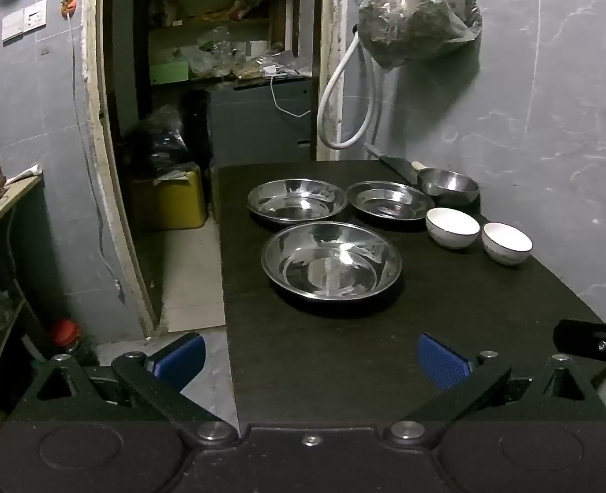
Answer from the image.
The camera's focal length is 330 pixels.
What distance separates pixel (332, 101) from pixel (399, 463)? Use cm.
About 106.0 cm.

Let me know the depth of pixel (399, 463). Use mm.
Pixel (399, 463) sits about 47 mm away.

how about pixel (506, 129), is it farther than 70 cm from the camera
No

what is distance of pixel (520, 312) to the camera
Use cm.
Its depth is about 34.8 cm.

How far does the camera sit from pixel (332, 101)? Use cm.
I'd estimate 97.8 cm.

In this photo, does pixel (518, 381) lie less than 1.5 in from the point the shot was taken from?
No

